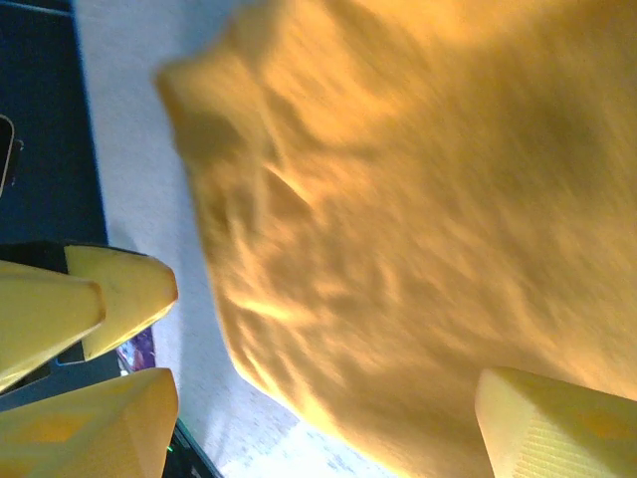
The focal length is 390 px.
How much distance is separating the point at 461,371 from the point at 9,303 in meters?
0.14

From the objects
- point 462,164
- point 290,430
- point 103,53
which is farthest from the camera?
point 103,53

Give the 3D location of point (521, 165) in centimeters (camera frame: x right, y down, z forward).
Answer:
(5.2, -2.0, 10.1)

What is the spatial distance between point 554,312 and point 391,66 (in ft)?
0.29

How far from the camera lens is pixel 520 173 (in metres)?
0.10

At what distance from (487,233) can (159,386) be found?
92 millimetres

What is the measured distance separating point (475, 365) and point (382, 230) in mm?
53

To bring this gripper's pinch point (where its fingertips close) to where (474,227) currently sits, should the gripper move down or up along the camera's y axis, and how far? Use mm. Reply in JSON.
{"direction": "up", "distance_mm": 39}

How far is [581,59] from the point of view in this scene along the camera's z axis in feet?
0.29

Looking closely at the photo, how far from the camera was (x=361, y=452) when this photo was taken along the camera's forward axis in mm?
161

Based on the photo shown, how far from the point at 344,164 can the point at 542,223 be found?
7.3 cm

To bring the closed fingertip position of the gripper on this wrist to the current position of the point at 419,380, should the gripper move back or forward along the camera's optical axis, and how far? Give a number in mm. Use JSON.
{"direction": "forward", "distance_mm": 40}

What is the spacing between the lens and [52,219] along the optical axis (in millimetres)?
606

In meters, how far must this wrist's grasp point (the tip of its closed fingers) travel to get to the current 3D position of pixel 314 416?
0.10

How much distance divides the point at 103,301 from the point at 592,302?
0.15 meters

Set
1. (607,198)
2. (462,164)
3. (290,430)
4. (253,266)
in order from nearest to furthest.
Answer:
(607,198)
(462,164)
(253,266)
(290,430)

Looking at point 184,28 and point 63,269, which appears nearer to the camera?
point 63,269

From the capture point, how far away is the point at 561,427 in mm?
63

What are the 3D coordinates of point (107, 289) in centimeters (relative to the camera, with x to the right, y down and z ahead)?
(-10.2, 2.2, 18.6)

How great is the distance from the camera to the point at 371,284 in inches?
5.66

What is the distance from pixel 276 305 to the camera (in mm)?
195

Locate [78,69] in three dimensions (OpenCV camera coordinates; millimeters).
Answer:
(-371, -267, 592)

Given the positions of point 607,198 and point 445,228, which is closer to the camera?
point 607,198

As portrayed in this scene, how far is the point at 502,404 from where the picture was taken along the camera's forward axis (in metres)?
0.08

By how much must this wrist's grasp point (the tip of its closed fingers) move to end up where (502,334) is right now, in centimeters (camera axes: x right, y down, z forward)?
(5.0, -0.9, 1.7)

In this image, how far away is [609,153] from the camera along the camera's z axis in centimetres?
8.6
